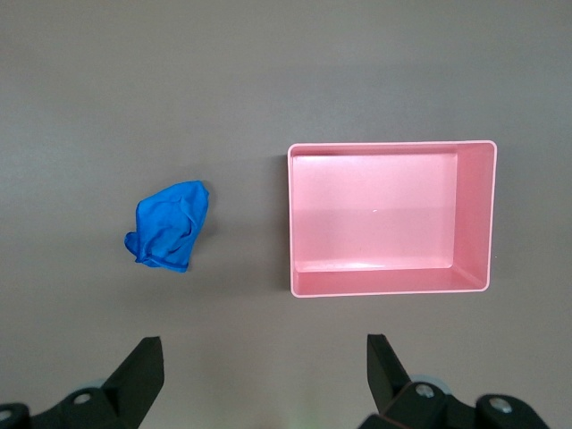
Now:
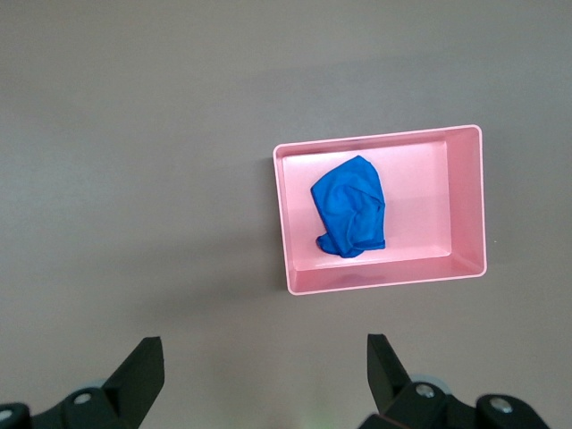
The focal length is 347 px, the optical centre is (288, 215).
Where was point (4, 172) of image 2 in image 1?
[1, 147]
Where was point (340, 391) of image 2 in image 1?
[332, 394]
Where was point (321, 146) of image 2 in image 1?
[335, 148]
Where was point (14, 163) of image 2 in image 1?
[12, 139]
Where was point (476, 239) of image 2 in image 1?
[481, 254]
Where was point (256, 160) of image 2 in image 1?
[266, 156]
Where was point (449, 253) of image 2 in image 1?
[450, 265]
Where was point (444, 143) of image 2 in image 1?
[455, 156]
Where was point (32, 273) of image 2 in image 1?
[23, 255]
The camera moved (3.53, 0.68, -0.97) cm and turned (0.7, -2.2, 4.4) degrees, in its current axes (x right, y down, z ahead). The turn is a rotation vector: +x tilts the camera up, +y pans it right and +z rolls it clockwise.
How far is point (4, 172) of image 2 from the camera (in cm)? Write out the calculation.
Same point in image 1: (1, 147)
Lens distortion: small
With the camera's turn undone = (1, 147) rotated by (-0.7, 2.2, -4.4) degrees = (19, 174)
Disparity in x = 19 - 4 = 15 px
Pixels from centre = 19 - 288 = -269 px
Depth = (focal length * move right - pixels from centre * move ahead) / disparity = (347 * 3.53 - (-269) * (-0.97)) / 15 = (1224.91 - 260.93) / 15 = 963.98 / 15 = 64.3 cm
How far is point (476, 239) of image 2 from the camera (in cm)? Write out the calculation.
Same point in image 1: (481, 254)
Lens distortion: small
With the camera's turn undone = (481, 254) rotated by (-0.7, 2.2, -4.4) degrees = (502, 243)
Disparity in x = 502 - 476 = 26 px
Pixels from centre = 502 - 288 = 214 px
Depth = (focal length * move right - pixels from centre * move ahead) / disparity = (347 * 3.53 - 214 * (-0.97)) / 26 = (1224.91 - (-207.58)) / 26 = 1432.49 / 26 = 55.1 cm
